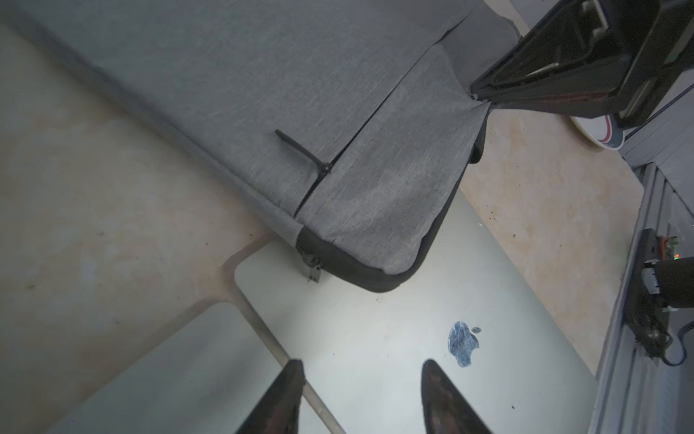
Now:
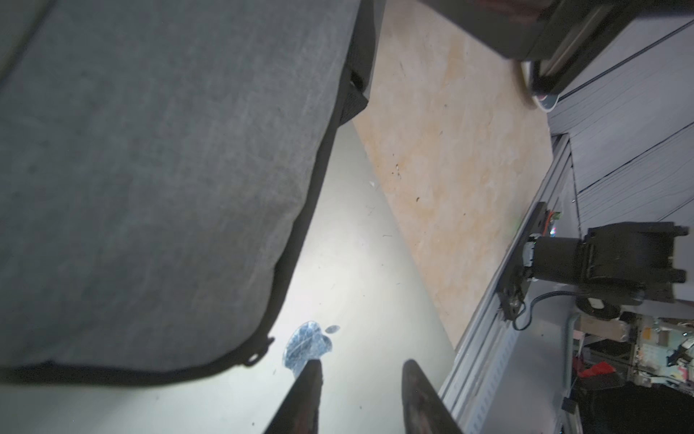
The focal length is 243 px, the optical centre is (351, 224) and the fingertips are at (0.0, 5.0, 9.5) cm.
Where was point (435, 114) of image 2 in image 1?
[511, 174]
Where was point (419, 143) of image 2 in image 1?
[504, 195]
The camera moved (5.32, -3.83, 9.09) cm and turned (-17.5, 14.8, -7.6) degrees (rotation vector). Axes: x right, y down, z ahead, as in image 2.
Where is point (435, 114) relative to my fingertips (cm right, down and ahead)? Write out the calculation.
Match in image 1: (511, 174)
Lens distortion: small, but non-square pixels can throw off triangulation
Depth by eye ≈ 23.1 cm
Right of the camera ≈ 8.0 cm
Down from the camera ≈ -9.8 cm
Offset = (right, down, depth) - fingertips = (8.0, -9.8, 23.1) - (0.0, 5.0, 9.5) = (8.0, -14.8, 13.6) cm
Between the fingers? no
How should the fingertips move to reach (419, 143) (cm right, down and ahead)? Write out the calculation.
Match in image 1: (504, 195)
Lens distortion: small
Without the rotation = (504, 195) rotated by (17.5, -14.8, 7.6) degrees = (441, 139)
Disparity in x = 441 - 419 = 22 px
Pixels from centre = 441 - 351 = 90 px
Depth = (focal length · move right - pixels from centre · move ahead) / disparity = (243 · 5.32 - 90 · 9.09) / 22 = (1292.76 - 818.1) / 22 = 474.66 / 22 = 21.6 cm
Right of the camera ≈ 6.0 cm
Down from the camera ≈ -6.7 cm
Offset = (right, down, depth) - fingertips = (6.0, -6.7, 21.6) - (0.0, 5.0, 9.5) = (6.0, -11.7, 12.1) cm
Between the fingers? no
